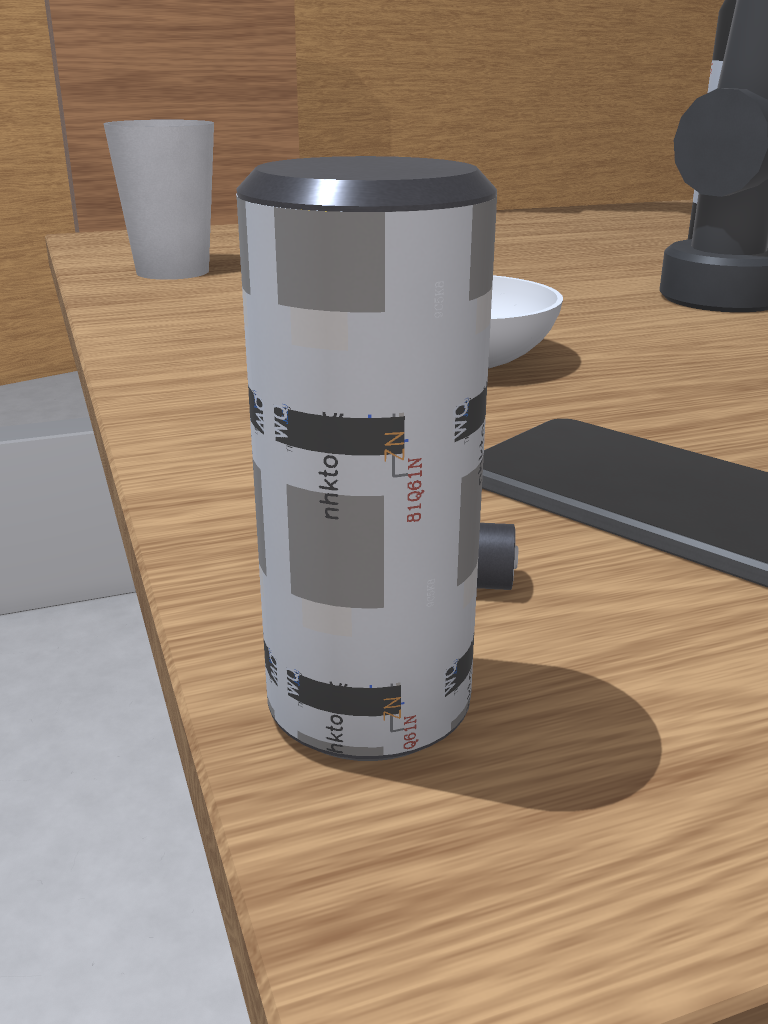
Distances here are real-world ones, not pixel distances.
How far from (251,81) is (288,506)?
2.244 meters

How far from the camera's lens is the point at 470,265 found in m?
0.186

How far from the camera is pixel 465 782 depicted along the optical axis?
22.5cm

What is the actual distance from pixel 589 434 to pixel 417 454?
22.9 cm

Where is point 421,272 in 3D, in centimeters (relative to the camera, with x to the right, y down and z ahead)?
(0.7, -4.5, 17.9)

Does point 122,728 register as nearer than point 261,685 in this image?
No

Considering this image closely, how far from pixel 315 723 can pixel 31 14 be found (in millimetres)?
3331

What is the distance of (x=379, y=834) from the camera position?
21.0 centimetres

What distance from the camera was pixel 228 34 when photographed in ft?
7.027

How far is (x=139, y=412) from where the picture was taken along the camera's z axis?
45.6 centimetres

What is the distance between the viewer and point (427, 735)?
0.229 meters

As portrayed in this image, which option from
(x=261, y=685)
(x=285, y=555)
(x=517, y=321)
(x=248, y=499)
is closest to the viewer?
(x=285, y=555)

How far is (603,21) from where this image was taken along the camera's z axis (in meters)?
4.468

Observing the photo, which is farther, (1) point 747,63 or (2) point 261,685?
(1) point 747,63

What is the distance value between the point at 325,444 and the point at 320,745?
0.254 ft

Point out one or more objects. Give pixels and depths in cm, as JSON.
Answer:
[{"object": "can", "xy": [367, 440], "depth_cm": 19.1}]

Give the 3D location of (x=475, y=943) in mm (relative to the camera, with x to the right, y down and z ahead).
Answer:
(18, 83, 185)

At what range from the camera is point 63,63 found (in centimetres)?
205.4
